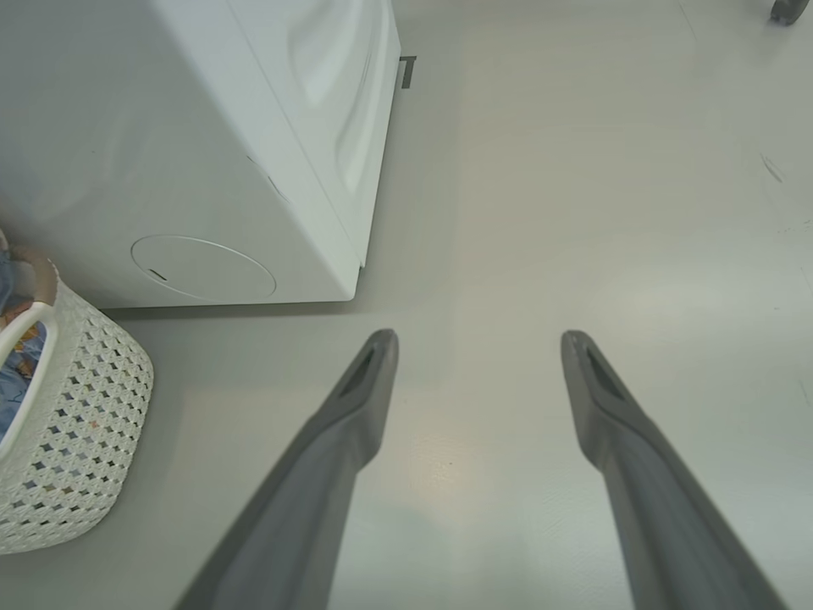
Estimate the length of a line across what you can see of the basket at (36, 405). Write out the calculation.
Physical size ≈ 21.7 cm
Opposite edges: (36, 255), (36, 548)
Apparent size = 548 - 255 = 293 px
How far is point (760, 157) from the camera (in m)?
0.48
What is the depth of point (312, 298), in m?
0.39
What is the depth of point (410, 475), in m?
0.35
